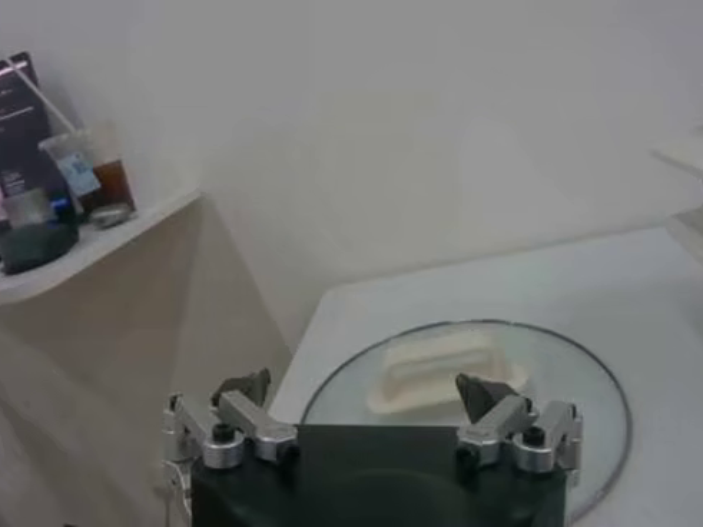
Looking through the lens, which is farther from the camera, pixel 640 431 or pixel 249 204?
pixel 249 204

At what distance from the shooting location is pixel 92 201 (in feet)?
2.136

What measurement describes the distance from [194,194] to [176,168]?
53mm

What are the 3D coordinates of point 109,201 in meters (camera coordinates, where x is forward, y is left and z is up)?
(0.662, 0.343, 0.088)

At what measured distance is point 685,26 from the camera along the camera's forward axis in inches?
21.56

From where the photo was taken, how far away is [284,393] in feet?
1.664

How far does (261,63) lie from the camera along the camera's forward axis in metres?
0.657

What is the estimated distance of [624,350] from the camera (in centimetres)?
42.6

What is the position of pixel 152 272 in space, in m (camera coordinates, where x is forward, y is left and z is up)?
(0.835, 0.355, -0.017)

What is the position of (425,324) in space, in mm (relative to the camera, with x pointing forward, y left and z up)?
(552, -87, -71)

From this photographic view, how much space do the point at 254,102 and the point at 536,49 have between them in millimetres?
384

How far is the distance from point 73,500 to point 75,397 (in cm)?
35.5

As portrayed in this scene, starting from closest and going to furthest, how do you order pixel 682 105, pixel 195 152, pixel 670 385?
pixel 670 385
pixel 682 105
pixel 195 152

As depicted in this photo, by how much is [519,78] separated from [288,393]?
1.570 feet

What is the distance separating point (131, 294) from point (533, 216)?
2.307 ft

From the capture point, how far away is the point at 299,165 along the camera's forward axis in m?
0.701

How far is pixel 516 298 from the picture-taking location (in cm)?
55.7

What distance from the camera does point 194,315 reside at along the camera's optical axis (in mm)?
851

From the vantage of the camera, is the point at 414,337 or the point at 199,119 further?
the point at 199,119

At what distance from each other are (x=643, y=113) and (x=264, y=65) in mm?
501

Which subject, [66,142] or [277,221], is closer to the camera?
[66,142]

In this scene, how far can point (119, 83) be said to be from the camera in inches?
28.08

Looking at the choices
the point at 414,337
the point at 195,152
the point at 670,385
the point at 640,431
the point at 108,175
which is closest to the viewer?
the point at 640,431
